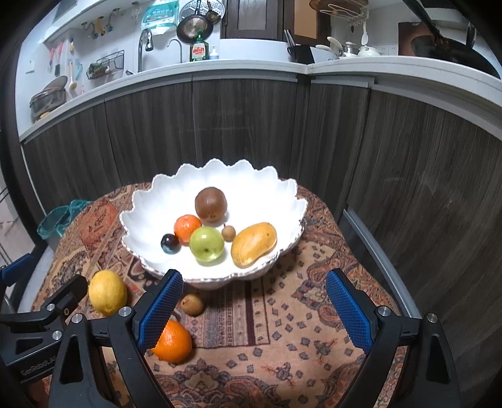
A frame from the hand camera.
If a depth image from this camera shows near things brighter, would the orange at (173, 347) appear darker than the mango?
no
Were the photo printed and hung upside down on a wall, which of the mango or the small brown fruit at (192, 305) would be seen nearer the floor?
the mango
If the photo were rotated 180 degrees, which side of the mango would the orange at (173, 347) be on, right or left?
right
